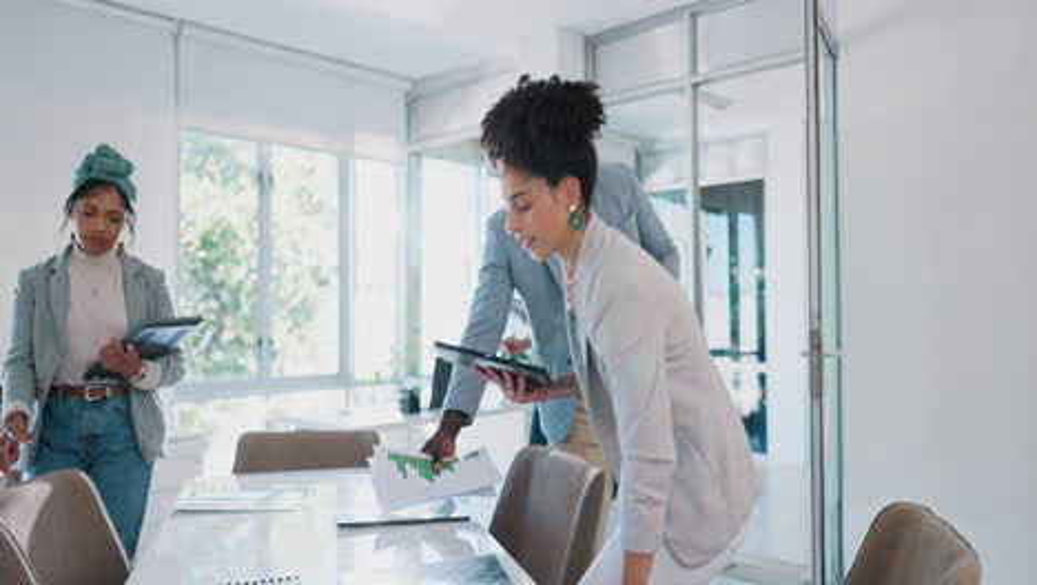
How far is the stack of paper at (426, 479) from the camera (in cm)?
188.4
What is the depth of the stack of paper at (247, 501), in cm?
189.6
